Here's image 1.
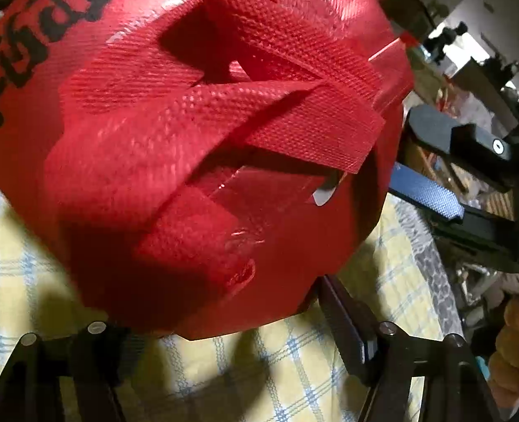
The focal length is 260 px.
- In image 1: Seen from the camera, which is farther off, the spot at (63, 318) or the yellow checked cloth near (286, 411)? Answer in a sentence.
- Of the pair the spot at (63, 318) and the yellow checked cloth near (286, 411), the one farther out is the yellow checked cloth near (286, 411).
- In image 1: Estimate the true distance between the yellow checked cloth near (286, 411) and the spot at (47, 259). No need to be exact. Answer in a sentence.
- The distance of the yellow checked cloth near (286, 411) from the spot at (47, 259) is about 19 cm.
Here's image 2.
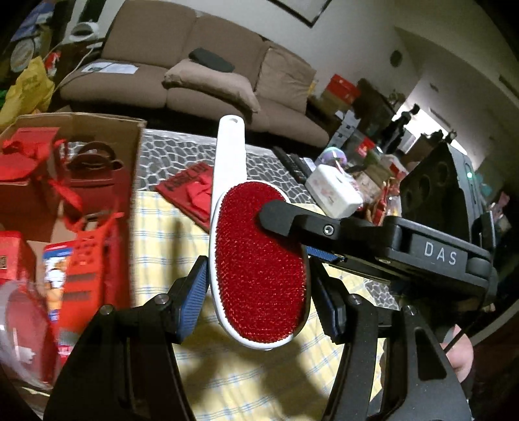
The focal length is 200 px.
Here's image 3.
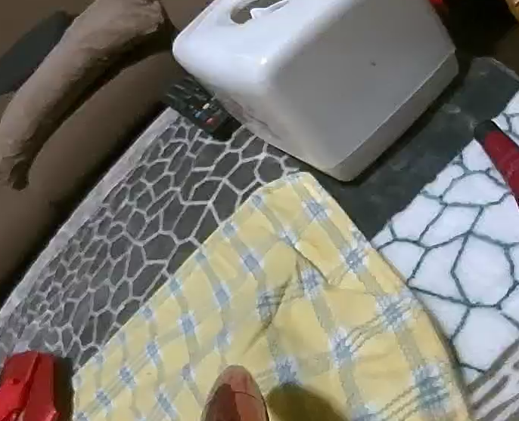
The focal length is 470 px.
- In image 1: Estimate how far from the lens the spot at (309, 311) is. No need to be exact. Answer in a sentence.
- The z-distance from the camera to the spot at (309, 311) is 19 cm.
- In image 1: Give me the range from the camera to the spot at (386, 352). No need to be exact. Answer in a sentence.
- The spot at (386, 352) has a depth from the camera of 7 cm.
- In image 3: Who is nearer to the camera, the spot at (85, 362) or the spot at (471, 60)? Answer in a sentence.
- Between the spot at (85, 362) and the spot at (471, 60), the one more in the foreground is the spot at (471, 60).
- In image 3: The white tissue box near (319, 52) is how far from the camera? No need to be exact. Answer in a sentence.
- Seen from the camera, the white tissue box near (319, 52) lies at a depth of 22 cm.
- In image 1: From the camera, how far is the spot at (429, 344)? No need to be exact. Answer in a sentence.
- The depth of the spot at (429, 344) is 7 cm.
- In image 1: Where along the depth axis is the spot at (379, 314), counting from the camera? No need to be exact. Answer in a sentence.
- The distance from the camera to the spot at (379, 314) comes out to 24 cm.
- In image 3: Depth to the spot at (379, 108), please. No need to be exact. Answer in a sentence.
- In camera coordinates, the spot at (379, 108) has a depth of 24 cm.
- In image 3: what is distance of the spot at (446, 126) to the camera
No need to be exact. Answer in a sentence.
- The spot at (446, 126) is at a depth of 25 cm.
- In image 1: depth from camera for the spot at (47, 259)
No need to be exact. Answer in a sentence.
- The depth of the spot at (47, 259) is 11 cm.
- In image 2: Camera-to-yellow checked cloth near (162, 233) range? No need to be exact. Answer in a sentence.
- The distance from the camera to the yellow checked cloth near (162, 233) comes out to 30 cm.
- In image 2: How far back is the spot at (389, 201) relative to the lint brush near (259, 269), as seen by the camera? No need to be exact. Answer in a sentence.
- The additional distance from the camera to the spot at (389, 201), beyond the lint brush near (259, 269), is 53 cm.
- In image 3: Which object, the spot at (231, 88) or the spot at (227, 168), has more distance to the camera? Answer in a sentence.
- Between the spot at (231, 88) and the spot at (227, 168), the greater distance from the camera belongs to the spot at (227, 168).
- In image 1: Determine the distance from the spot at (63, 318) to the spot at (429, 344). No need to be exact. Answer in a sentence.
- Between the spot at (63, 318) and the spot at (429, 344), the distance is 17 cm.
